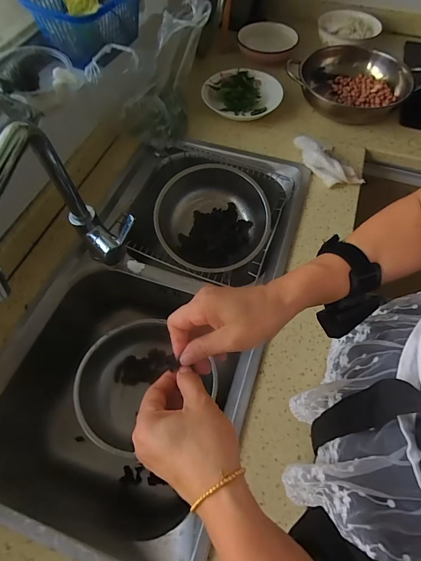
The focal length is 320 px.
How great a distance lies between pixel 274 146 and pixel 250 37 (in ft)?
1.496

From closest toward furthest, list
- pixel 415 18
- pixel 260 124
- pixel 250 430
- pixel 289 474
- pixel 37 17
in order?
pixel 289 474 → pixel 250 430 → pixel 37 17 → pixel 260 124 → pixel 415 18

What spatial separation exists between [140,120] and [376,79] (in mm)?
635

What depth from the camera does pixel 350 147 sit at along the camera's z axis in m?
0.719

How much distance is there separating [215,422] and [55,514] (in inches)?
14.12

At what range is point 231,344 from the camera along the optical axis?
28.0cm

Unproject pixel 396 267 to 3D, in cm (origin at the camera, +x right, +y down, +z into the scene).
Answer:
(19.4, -1.4, 32.5)

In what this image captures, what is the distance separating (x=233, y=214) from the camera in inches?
27.33

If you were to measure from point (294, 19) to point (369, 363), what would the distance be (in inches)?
50.89

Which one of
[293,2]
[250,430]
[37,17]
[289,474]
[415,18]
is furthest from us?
[293,2]

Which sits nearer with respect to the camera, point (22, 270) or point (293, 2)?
point (22, 270)

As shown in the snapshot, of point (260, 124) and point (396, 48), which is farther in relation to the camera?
point (396, 48)

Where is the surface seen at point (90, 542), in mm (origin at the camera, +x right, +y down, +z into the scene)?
(-145, 318, 409)

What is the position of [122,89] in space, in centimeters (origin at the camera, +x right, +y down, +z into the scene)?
(-17.4, -37.9, 61.5)

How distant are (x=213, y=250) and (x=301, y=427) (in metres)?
0.370

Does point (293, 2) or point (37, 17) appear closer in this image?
point (37, 17)

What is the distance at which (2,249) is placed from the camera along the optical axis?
560 mm

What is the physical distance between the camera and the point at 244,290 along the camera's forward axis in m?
0.294

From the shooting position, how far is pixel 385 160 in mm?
729

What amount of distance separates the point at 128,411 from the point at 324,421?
13.94 inches

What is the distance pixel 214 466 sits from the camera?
0.718 feet

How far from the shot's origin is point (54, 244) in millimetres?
624

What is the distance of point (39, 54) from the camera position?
1.835 feet
